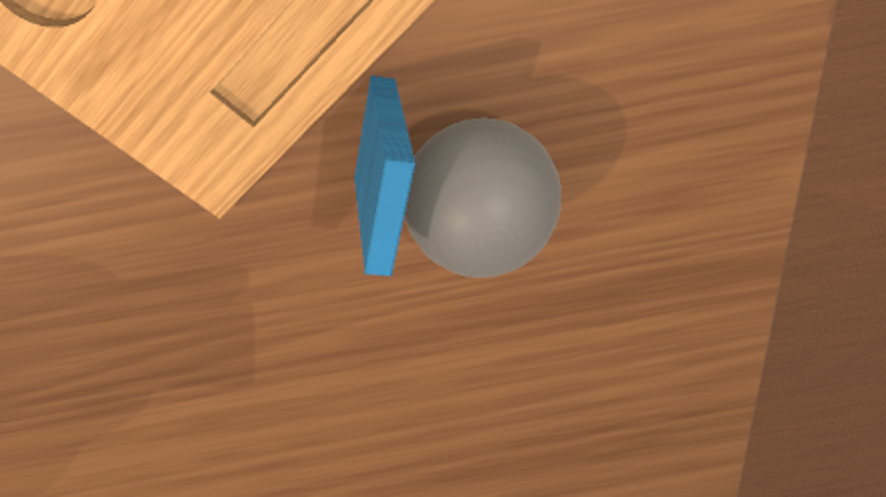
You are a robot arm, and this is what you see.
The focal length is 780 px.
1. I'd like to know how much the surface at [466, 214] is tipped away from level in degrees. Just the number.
29
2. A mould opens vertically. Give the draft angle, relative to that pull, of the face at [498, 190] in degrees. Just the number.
53
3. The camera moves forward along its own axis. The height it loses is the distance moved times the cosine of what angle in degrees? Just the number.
35
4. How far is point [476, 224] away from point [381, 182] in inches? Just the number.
1.6
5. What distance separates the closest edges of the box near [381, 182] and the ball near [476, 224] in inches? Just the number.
0.2
